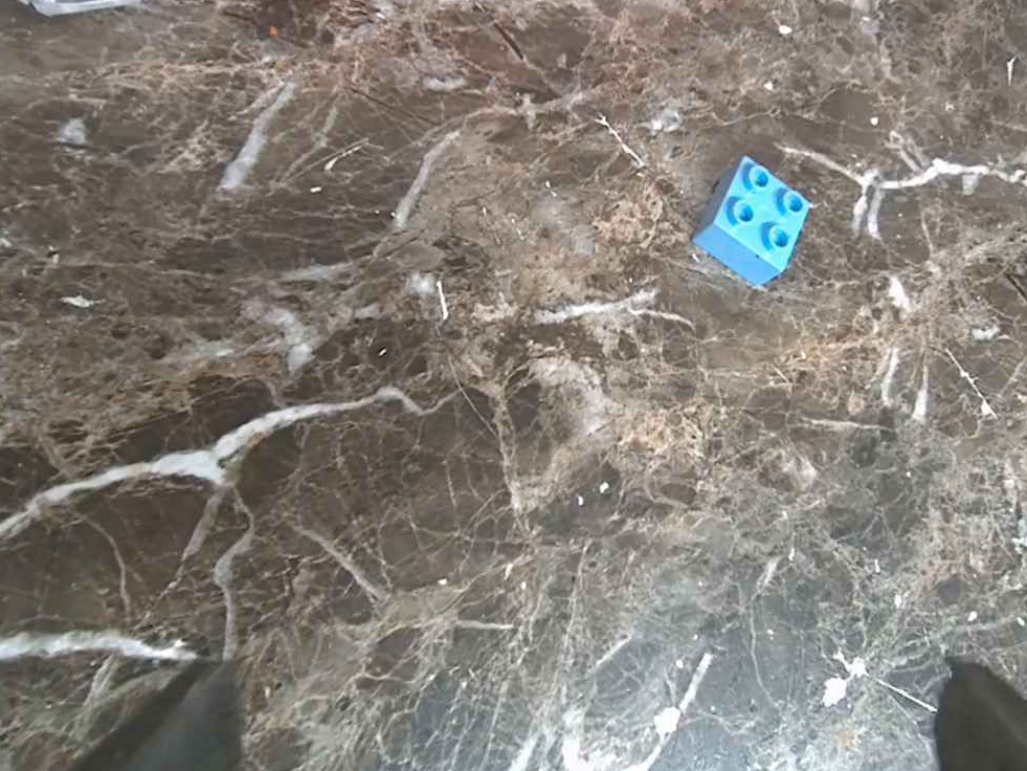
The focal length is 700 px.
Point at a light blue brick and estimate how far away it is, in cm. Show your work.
Position in the image: (755, 222)
Opposite edges: (723, 265), (785, 184)
Size in pixels = √((785 − 723)² + (265 − 184)²) = 102 px
Actual size ≈ 3.7 cm
Depth = focal length × actual size ÷ size in pixels = 700 × 3.7 ÷ 102 = 25.4 cm
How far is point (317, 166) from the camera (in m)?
0.233
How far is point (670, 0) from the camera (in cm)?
30.1
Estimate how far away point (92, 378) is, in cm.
19.8
